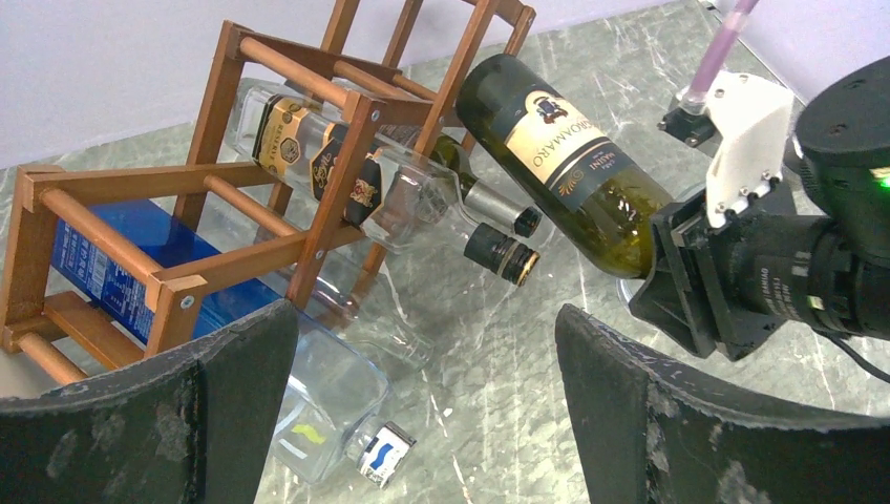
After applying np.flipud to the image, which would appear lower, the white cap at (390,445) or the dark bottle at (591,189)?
the dark bottle
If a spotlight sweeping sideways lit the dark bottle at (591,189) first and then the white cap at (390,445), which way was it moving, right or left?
left
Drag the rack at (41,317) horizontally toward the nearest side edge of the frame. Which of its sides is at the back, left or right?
right
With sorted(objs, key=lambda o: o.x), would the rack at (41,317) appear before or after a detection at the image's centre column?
before
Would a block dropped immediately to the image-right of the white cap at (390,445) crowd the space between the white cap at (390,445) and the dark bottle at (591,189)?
yes
